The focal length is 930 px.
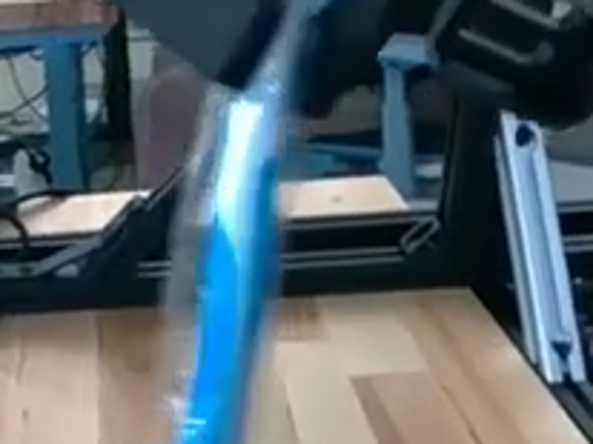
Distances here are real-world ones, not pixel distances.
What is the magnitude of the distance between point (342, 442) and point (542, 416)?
0.330ft

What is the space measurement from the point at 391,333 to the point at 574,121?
347mm

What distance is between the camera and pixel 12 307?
554 mm

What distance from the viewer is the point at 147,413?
469 mm

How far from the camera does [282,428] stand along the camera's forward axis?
46.5 centimetres

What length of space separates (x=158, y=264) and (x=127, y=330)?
50mm

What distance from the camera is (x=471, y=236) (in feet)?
1.93

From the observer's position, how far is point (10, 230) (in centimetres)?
62.2

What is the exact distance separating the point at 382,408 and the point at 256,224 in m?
0.39

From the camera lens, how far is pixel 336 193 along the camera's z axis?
714 mm

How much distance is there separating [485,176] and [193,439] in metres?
0.48

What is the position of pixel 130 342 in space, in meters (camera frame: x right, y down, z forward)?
(-0.096, 0.069, 0.532)

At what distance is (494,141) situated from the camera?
56.4 centimetres

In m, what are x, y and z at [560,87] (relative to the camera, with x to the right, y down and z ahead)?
(0.052, -0.027, 0.214)

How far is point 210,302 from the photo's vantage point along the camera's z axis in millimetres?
114

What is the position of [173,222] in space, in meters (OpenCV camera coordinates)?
(-0.075, 0.000, 0.565)

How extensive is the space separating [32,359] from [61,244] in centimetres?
10.8

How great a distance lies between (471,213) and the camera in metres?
0.58
